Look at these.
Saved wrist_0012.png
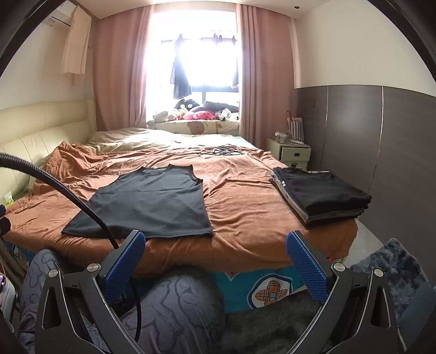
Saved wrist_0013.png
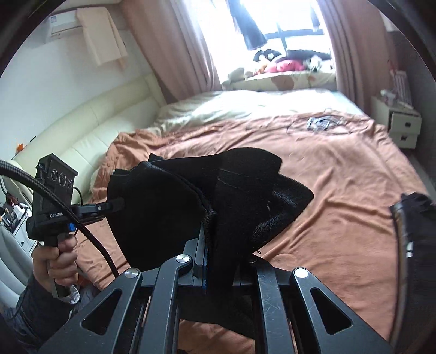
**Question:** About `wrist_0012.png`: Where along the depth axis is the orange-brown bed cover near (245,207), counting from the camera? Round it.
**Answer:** ~2 feet

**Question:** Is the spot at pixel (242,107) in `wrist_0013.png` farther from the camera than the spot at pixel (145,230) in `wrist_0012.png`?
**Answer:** yes

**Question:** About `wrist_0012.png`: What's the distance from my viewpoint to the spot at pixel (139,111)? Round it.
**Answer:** ~5 feet

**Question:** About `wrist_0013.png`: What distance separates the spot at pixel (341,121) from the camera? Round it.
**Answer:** ~2 feet

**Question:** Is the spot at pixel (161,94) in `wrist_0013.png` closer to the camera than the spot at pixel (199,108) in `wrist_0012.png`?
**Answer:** yes

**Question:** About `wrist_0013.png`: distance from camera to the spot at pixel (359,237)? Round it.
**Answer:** ~1 foot

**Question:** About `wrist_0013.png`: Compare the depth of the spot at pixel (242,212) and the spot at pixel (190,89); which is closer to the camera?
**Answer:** the spot at pixel (242,212)

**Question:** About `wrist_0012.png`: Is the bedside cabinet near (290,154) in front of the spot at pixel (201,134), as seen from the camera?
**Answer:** yes

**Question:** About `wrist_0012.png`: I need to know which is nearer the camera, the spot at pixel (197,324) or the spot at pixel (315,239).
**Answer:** the spot at pixel (197,324)

